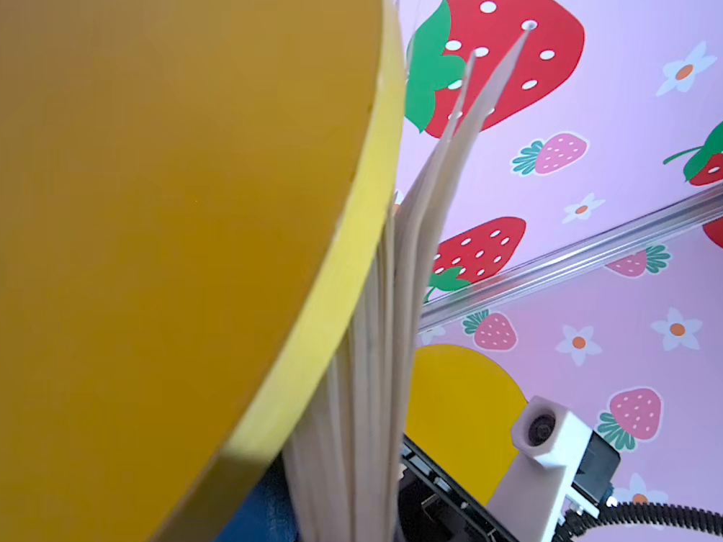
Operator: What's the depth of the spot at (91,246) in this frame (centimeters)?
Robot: Close to 8.0 centimeters.
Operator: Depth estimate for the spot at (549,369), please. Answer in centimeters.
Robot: Depth: 76.1 centimeters.
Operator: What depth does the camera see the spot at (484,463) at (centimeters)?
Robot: The depth is 50.8 centimeters.
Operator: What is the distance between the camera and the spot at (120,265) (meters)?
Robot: The spot at (120,265) sits about 0.076 meters away.
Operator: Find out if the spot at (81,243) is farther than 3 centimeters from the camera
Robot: yep
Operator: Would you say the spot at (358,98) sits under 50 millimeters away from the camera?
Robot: nope
